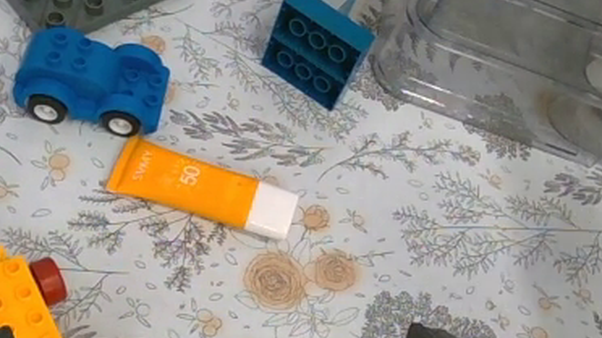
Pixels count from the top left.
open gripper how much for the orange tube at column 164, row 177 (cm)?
3.3
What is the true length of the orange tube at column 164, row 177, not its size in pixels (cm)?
11.7
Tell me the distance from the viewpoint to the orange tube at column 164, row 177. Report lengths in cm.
43.6
